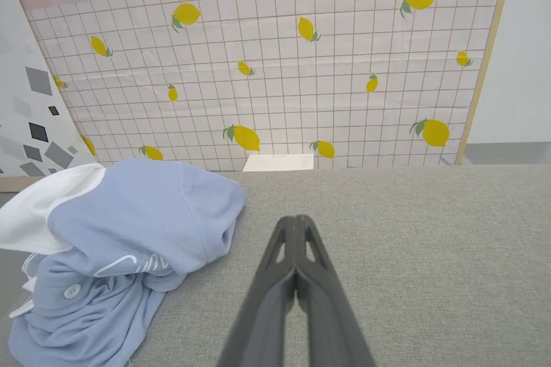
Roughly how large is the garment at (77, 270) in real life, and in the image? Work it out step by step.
Real span ≈ 20.0 cm
Edges: (9, 348), (174, 161)
Apparent span = sqrt((174 - 9)^2 + (348 - 161)^2) = 249 px
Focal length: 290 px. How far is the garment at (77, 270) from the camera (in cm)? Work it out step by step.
Distance = focal length * real span / apparent span = 290 * 20.0 / 249 = 23.3 cm
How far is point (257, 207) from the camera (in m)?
0.365
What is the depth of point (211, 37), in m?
0.768
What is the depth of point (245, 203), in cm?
35.4
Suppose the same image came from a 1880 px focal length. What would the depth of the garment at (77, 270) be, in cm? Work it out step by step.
Distance = focal length * real span / apparent span = 1880 * 20.0 / 249 = 151.0 cm
